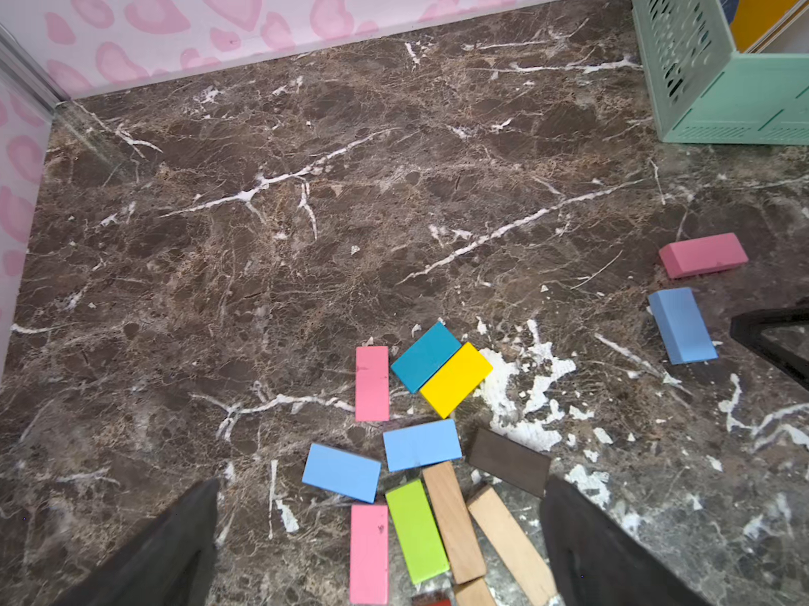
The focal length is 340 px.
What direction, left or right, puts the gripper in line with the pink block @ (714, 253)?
right
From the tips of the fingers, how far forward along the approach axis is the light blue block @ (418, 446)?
0.138 m
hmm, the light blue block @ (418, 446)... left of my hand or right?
right
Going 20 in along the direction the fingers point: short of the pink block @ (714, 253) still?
no
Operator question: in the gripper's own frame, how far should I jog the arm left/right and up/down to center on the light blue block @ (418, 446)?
right 0.032 m, down 0.135 m
